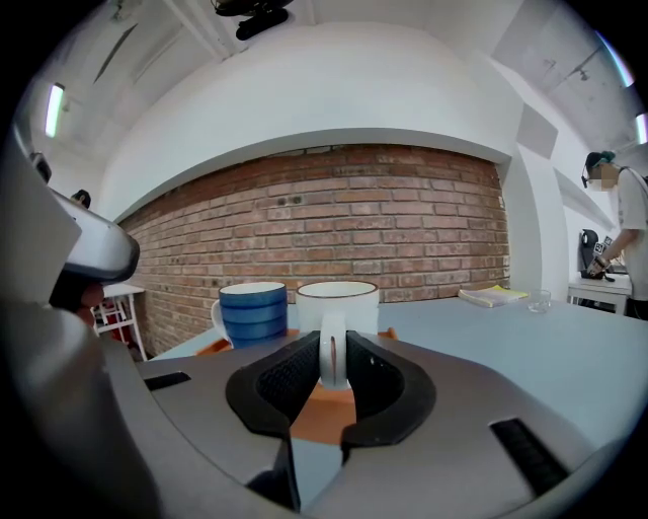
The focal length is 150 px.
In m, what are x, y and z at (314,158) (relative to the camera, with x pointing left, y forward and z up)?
(0.072, 0.603, 0.432)

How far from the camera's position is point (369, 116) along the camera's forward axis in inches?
17.56

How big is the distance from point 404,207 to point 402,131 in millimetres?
297

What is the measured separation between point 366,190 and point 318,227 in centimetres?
24.6

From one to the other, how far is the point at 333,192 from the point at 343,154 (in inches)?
7.27

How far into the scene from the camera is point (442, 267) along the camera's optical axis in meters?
0.55

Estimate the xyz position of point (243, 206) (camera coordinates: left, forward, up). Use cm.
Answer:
(40.4, 63.5, 23.6)

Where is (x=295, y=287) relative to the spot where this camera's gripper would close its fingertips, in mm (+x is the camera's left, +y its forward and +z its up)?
(138, 501, -69)

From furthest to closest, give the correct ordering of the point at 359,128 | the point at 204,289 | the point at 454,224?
1. the point at 204,289
2. the point at 454,224
3. the point at 359,128

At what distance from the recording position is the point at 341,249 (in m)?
0.59

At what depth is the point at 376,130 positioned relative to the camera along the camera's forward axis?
1.500 feet

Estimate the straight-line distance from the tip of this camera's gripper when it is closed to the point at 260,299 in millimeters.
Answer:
62

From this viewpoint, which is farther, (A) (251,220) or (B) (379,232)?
(A) (251,220)

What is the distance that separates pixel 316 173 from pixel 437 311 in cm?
69.8

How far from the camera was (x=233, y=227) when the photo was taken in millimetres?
639

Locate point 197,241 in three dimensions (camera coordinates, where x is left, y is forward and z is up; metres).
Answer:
(0.706, 0.664, 0.083)

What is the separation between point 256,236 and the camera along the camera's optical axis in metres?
0.63

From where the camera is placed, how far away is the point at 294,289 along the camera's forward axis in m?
0.61

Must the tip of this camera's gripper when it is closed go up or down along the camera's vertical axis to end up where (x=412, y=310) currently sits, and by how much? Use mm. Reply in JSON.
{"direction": "down", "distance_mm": 130}

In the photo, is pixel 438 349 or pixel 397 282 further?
pixel 397 282

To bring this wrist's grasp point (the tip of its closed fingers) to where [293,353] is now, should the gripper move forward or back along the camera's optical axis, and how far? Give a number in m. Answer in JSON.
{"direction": "back", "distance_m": 0.032}

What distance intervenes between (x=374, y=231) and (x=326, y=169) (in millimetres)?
329

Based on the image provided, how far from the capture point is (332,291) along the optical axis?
0.15m

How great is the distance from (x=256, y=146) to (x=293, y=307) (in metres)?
0.67

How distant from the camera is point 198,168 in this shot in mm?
557

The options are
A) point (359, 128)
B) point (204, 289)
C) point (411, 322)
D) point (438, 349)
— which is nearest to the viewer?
point (438, 349)
